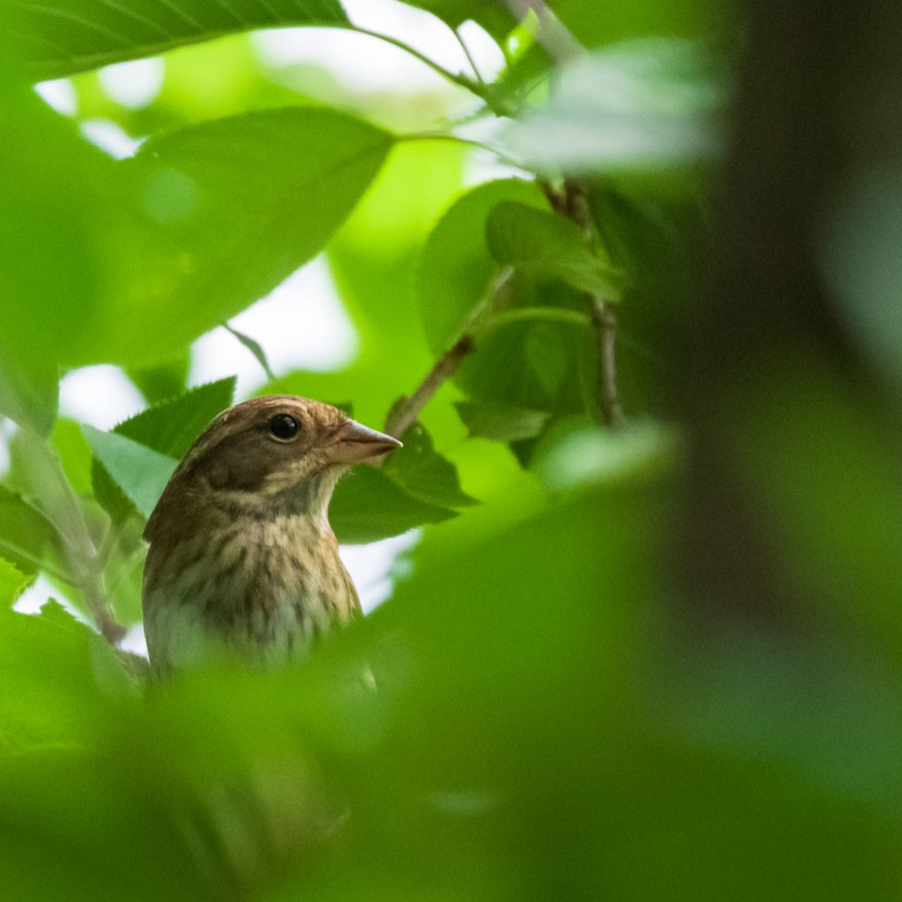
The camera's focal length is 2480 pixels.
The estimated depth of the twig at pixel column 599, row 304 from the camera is 28.7cm.
